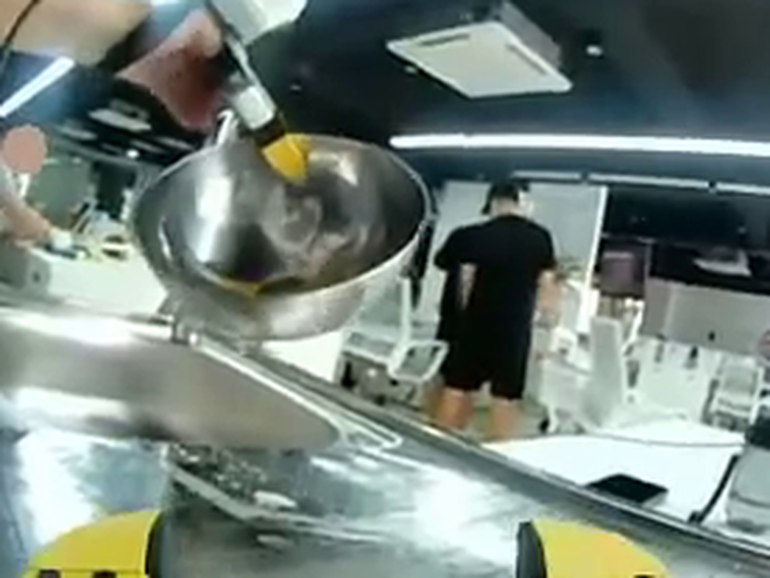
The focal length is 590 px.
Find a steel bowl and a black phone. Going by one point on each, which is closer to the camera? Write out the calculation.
Steel bowl: pixel (258, 255), depth ≈ 43.4 cm
Black phone: pixel (648, 487), depth ≈ 58.8 cm
Depths: 43.4 < 58.8
Closer: steel bowl
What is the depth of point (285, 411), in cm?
61.3
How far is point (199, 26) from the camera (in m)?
0.421
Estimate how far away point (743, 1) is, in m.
2.381
